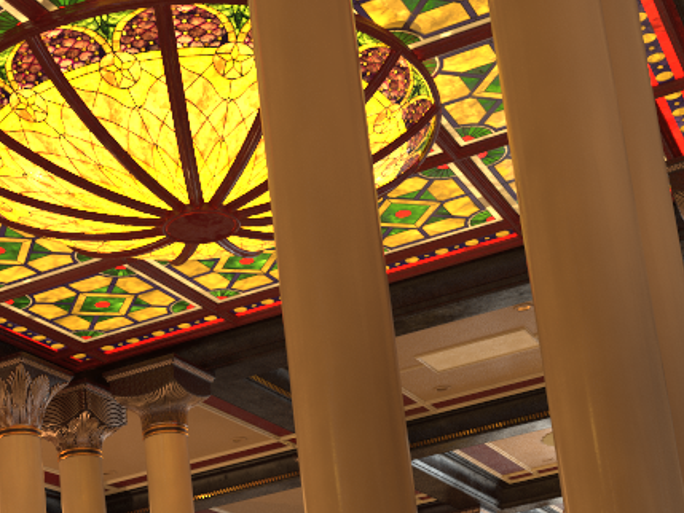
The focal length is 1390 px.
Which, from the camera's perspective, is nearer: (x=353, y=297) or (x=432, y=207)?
(x=353, y=297)

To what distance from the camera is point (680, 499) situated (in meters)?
3.83

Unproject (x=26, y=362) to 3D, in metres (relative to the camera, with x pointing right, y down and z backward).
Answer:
(-2.41, 0.82, -10.81)

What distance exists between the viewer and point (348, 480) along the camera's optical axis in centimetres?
415

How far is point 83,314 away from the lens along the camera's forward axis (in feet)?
36.1

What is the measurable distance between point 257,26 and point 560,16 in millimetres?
1061

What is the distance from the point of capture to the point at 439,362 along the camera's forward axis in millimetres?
13125

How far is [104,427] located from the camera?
459 inches

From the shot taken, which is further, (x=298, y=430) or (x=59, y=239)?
(x=59, y=239)

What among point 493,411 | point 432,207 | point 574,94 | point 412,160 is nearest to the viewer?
point 574,94

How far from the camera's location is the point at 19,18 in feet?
24.4

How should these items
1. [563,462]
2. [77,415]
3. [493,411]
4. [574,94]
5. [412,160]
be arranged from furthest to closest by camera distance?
1. [493,411]
2. [77,415]
3. [412,160]
4. [574,94]
5. [563,462]

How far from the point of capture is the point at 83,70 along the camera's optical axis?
7.46m

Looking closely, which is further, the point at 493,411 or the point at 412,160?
the point at 493,411

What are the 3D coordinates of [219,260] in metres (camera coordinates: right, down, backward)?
(-0.90, 0.05, -10.38)

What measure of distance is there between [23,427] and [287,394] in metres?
2.71

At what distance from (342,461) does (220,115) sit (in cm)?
380

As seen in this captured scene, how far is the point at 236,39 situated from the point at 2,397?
4.55 meters

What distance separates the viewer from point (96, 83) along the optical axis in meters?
7.50

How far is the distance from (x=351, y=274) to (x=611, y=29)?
1518mm

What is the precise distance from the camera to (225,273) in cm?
1060

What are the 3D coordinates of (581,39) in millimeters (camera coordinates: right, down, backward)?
(714, -643, -4352)

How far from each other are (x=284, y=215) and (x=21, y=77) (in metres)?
3.41
